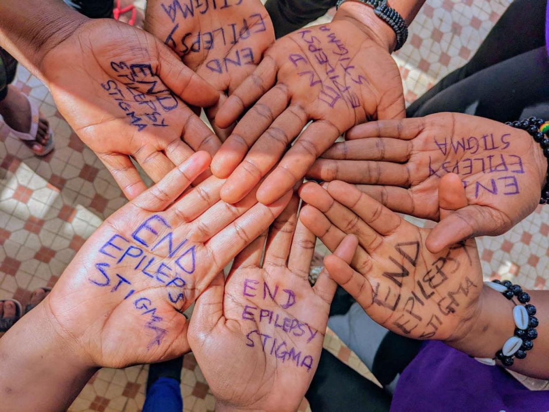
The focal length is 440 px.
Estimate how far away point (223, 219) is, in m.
0.341
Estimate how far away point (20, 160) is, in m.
0.503
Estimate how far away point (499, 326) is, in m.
0.345
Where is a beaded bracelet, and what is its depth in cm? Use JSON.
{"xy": [521, 323], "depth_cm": 34.3}
